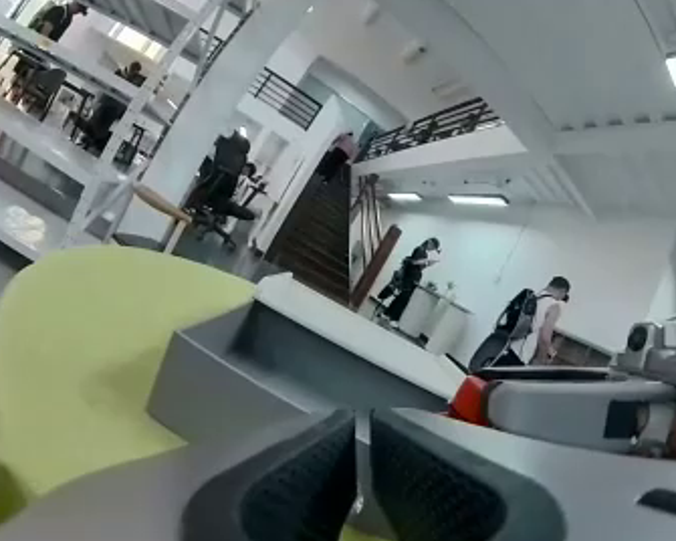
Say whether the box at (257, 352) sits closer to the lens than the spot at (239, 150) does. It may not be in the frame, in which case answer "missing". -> yes
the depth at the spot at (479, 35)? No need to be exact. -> 1.9 meters
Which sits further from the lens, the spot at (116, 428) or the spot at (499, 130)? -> the spot at (499, 130)
